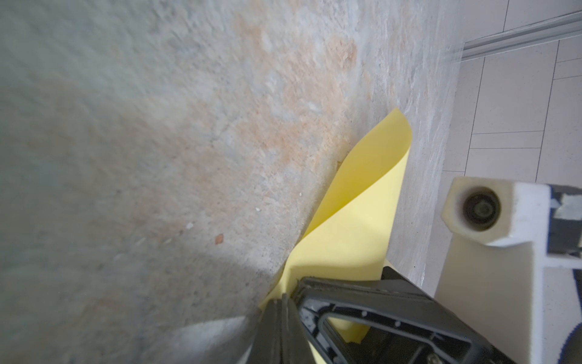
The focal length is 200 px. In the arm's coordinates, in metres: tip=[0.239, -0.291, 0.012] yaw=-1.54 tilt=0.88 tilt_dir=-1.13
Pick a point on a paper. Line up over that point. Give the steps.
Paper: at (355, 220)
Where the gripper would land: (283, 304)
Offset right in the picture ≈ 0.035 m
Offset up in the picture ≈ 0.034 m
Picture right, in the arm's axes = (cos(yaw), sin(yaw)) = (cos(-1.54), sin(-1.54)) = (0.031, -1.000)
Picture up, in the arm's axes = (-sin(yaw), cos(yaw)) = (1.000, 0.031)
Move = offset right · picture right + offset up · picture up = 0.035 · (0.031, -1.000) + 0.034 · (1.000, 0.031) = (0.035, -0.034) m
New position = tip + move = (0.239, -0.291) + (0.035, -0.034) = (0.274, -0.325) m
Distance to move = √(0.035² + (-0.034)²) = 0.049 m
Lined up to begin with (within 0.02 m)? 0.049 ≥ 0.02, so no
